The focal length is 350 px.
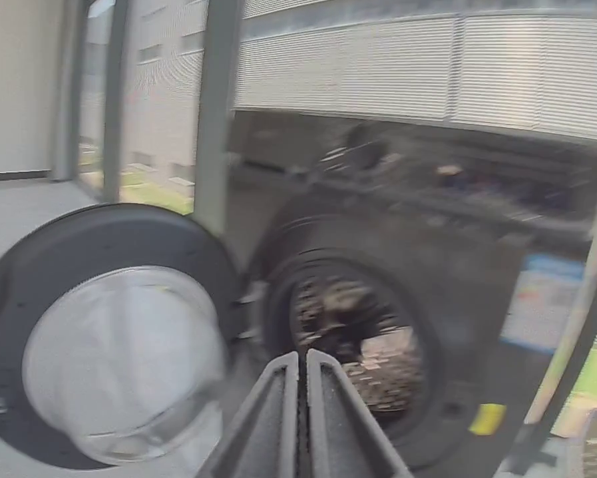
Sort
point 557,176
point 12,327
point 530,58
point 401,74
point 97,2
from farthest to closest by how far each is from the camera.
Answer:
point 97,2, point 401,74, point 530,58, point 12,327, point 557,176

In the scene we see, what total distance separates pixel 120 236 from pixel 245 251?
0.25 meters

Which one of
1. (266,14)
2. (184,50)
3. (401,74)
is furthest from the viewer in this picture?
(184,50)

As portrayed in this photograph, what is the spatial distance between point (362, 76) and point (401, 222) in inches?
30.72

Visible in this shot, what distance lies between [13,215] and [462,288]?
3038mm

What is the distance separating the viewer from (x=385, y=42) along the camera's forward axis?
3.063 feet

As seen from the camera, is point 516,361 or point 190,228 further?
point 190,228

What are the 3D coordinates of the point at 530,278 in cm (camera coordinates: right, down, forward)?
(25.1, 5.1, 33.7)

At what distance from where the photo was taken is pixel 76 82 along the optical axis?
10.322 feet

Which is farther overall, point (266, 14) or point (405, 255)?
point (266, 14)

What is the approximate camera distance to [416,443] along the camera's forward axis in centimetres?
47.9

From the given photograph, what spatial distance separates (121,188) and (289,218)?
8.025ft

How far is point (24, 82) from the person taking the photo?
9.511ft

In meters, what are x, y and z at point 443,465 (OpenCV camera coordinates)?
(0.208, 0.341, 0.454)

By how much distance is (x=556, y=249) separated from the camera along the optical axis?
31.2 cm

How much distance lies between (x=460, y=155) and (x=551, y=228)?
0.411ft

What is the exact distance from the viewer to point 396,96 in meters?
0.95

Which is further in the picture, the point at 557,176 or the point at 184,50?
the point at 184,50

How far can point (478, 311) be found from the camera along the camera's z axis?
1.263 ft

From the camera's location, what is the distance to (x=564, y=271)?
312 millimetres

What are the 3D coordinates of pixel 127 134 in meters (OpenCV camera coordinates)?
(-1.287, -0.748, 2.346)

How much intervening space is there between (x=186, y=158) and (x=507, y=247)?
1.71 metres

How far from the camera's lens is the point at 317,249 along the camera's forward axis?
20.79 inches
